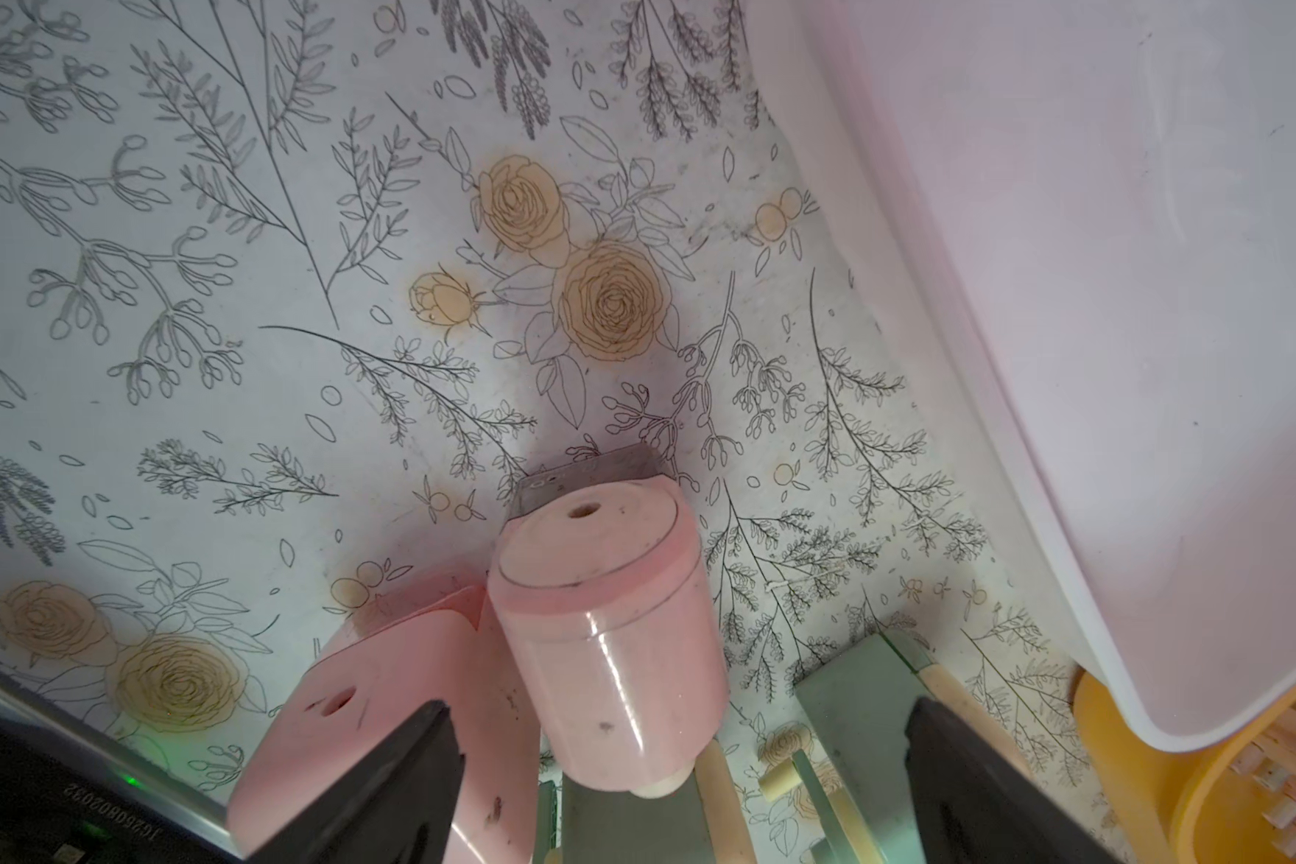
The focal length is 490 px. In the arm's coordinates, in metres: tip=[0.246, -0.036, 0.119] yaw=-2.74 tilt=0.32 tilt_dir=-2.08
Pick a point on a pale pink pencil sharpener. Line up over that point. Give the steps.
Pale pink pencil sharpener: pixel (596, 585)
Where the gripper would land: (664, 641)
Error right in the picture ≈ -0.015 m
Error up in the picture ≈ 0.015 m
Picture right, in the arm's axes = (cos(yaw), sin(yaw)) = (cos(-2.74), sin(-2.74)) = (-0.920, -0.391)
Picture up, in the arm's axes = (-sin(yaw), cos(yaw)) = (0.391, -0.920)
Move = error right × picture right + error up × picture up = -0.015 × (-0.920, -0.391) + 0.015 × (0.391, -0.920) = (0.020, -0.008) m
New position = tip + move = (0.246, -0.036) + (0.020, -0.008) = (0.266, -0.044) m
Distance to move = √(0.020² + (-0.008)²) = 0.022 m
Lined up before moving (within 0.02 m)? 0.022 ≥ 0.02, so no
